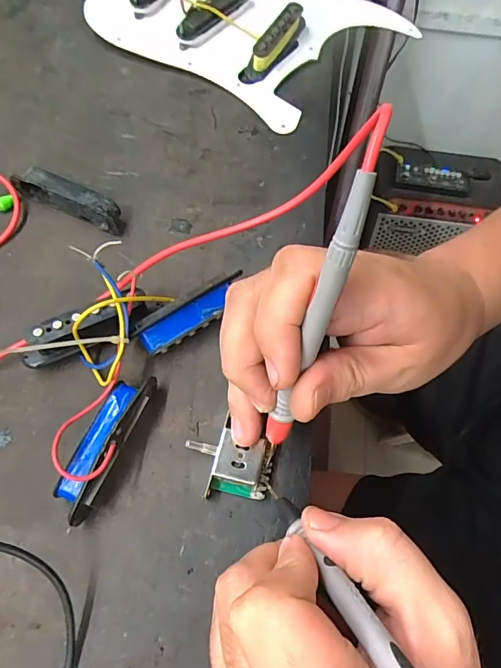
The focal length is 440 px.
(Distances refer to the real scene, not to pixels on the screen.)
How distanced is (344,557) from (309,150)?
28.4 centimetres

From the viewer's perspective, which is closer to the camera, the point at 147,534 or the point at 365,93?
the point at 147,534

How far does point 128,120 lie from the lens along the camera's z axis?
0.343 metres

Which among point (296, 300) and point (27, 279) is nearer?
point (296, 300)

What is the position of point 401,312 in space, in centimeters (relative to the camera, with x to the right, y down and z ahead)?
(6.4, -0.9, 18.2)

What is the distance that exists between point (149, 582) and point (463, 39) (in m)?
1.038

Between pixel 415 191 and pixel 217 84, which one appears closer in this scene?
pixel 217 84

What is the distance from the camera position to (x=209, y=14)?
1.217 feet

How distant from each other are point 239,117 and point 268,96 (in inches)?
1.29

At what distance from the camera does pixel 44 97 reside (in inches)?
13.83

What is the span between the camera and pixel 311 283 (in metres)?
0.164

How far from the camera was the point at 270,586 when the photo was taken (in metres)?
0.135

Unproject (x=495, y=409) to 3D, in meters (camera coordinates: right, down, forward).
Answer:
(0.259, 0.081, 0.450)

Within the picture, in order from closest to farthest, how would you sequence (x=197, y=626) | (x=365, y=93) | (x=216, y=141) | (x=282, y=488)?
(x=197, y=626)
(x=282, y=488)
(x=216, y=141)
(x=365, y=93)

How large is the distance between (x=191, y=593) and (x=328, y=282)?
0.523 ft

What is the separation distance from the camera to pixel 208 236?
0.738 feet

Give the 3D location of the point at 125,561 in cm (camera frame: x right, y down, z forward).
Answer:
(-6.0, 11.1, 20.7)

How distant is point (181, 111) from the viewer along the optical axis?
0.349m

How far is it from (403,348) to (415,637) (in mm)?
114

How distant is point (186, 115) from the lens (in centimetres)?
34.9

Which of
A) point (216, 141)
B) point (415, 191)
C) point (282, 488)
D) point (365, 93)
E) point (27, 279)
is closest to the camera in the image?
point (282, 488)

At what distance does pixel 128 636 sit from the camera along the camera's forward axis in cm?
19.2

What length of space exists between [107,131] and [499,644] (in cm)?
47.9
